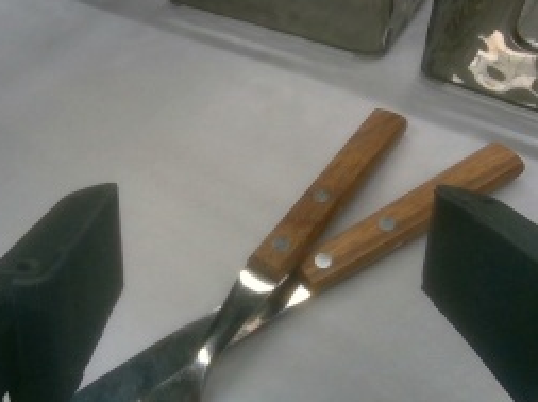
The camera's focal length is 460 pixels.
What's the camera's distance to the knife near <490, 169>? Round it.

7 inches from the camera.

